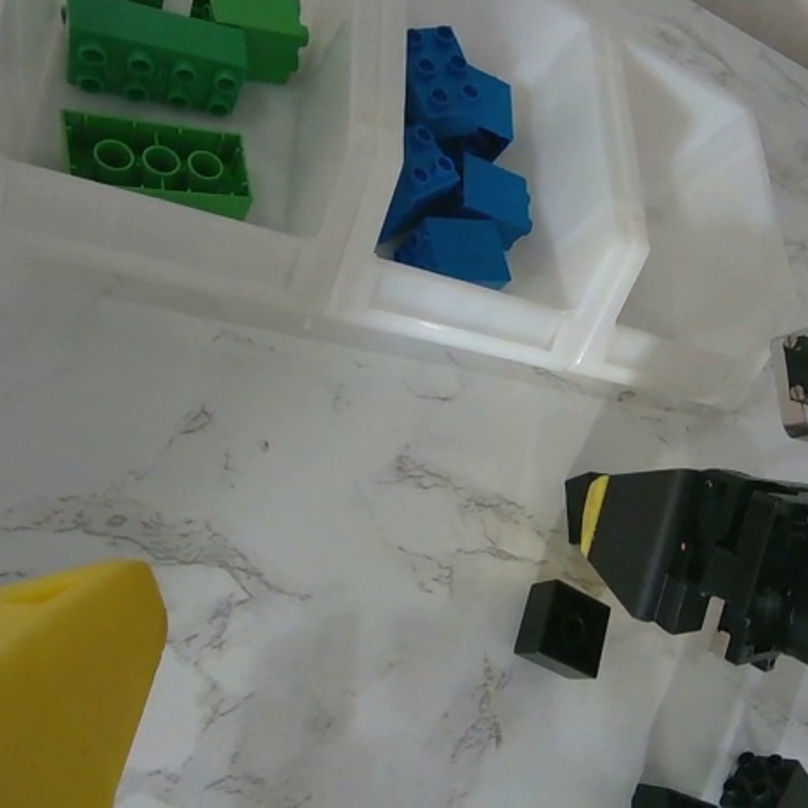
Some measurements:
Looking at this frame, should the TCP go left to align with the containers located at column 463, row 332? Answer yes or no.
yes
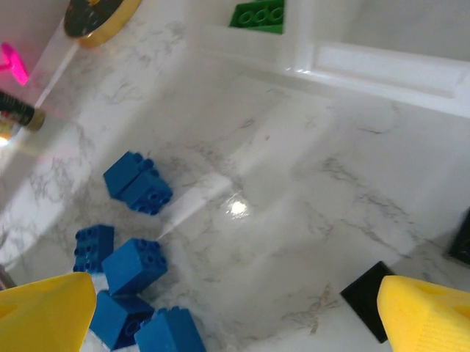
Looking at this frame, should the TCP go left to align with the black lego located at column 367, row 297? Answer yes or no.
no
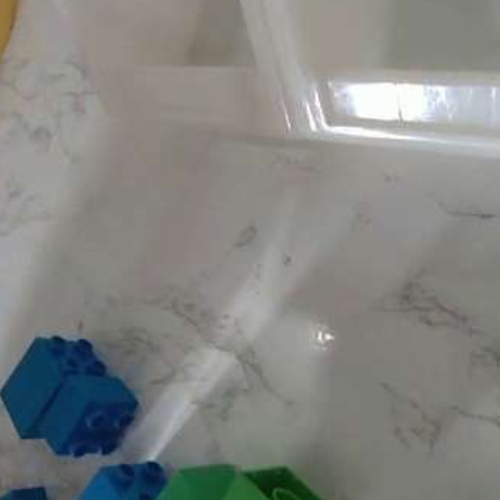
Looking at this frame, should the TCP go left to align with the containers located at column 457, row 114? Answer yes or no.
no
